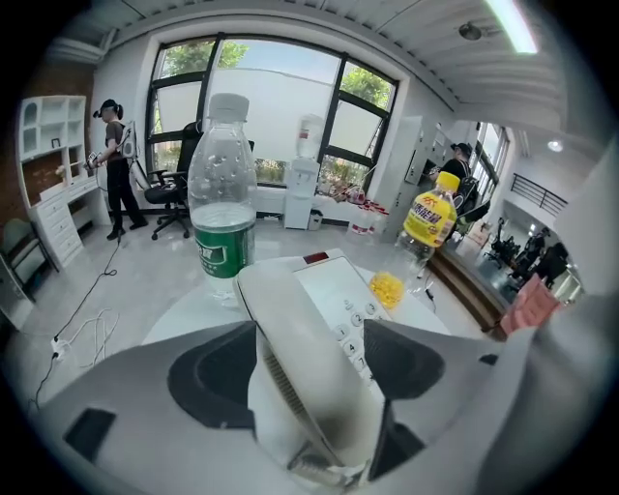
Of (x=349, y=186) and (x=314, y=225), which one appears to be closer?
(x=314, y=225)

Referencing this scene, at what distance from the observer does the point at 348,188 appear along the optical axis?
86.30 inches

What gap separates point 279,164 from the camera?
194.3cm

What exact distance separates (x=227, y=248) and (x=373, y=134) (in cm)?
273.9

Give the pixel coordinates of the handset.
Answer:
(290,363)

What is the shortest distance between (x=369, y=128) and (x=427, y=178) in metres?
1.161

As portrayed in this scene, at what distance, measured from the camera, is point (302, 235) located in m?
1.809

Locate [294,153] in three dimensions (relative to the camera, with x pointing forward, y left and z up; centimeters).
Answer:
(188.0, 24.2, 138.0)

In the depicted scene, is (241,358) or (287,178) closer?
(241,358)

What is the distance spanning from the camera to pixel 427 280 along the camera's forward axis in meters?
1.548

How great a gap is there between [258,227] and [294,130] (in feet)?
4.766

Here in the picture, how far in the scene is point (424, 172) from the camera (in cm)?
158.8

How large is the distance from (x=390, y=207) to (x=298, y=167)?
1.326 meters

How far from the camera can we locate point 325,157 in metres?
1.953

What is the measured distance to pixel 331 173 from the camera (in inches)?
83.05

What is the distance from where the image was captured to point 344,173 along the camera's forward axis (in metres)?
2.149

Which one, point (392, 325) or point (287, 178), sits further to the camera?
point (287, 178)

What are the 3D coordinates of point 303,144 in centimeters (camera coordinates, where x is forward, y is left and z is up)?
(137.9, 8.7, 112.6)
